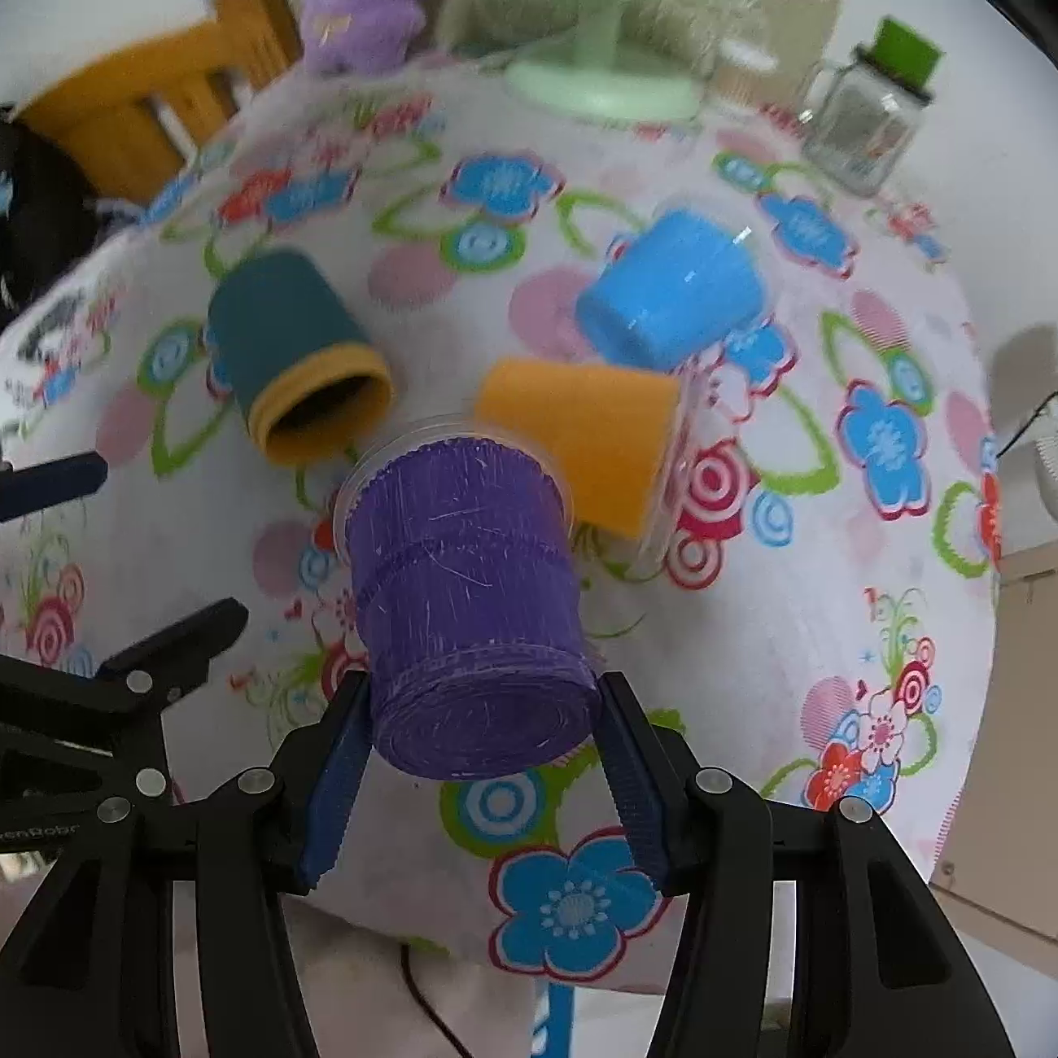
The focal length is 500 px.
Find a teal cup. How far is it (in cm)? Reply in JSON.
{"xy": [298, 354], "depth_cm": 18.2}
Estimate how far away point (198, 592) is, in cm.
22.7
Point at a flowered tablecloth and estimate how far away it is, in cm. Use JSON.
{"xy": [853, 617], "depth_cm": 20.2}
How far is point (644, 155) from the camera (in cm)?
26.6
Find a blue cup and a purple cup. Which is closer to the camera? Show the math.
Blue cup: at (676, 298), depth ~ 18.1 cm
Purple cup: at (465, 617), depth ~ 9.9 cm
Compare the depths: 9.9 < 18.1
Closer: purple cup
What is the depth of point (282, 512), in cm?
23.1
